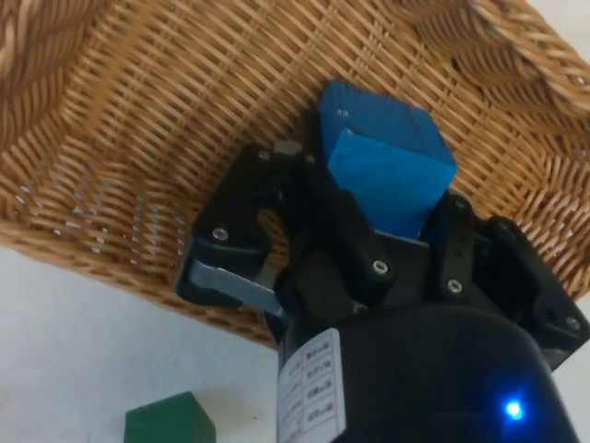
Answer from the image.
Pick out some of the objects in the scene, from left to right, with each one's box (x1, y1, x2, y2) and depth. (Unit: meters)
1. wicker basket: [0, 0, 590, 342]; 0.255 m
2. green block: [124, 392, 216, 443]; 0.388 m

